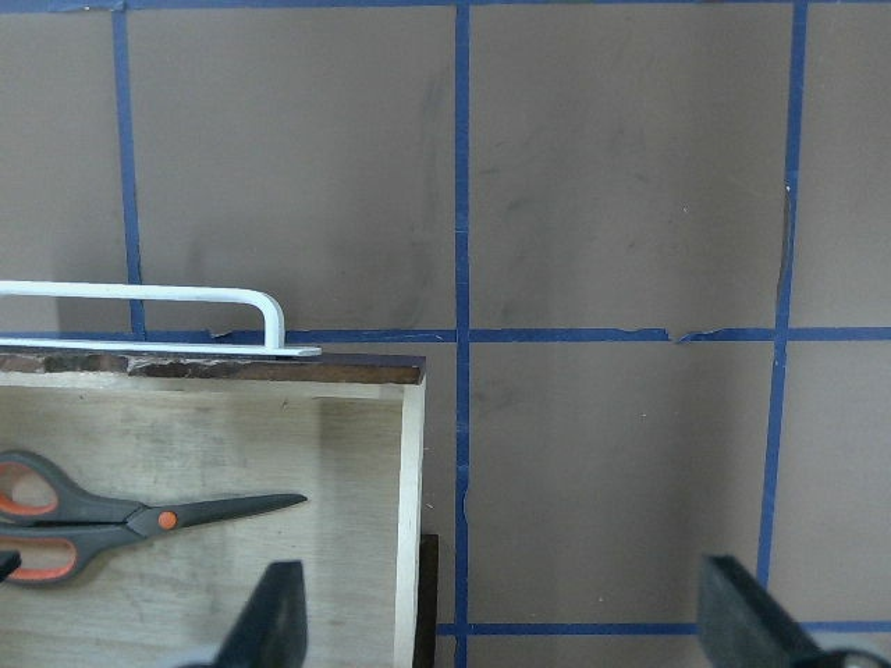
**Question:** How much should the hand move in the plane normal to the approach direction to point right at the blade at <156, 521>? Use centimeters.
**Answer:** left 17.6, down 6.4

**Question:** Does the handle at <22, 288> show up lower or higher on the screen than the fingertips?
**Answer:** higher

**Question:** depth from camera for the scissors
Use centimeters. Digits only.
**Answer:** 36.0

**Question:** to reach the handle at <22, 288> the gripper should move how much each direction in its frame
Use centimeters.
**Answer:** left 23.4, up 6.6, forward 18.1

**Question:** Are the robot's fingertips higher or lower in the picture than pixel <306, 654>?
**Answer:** higher

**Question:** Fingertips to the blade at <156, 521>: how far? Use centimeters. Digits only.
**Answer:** 27.1

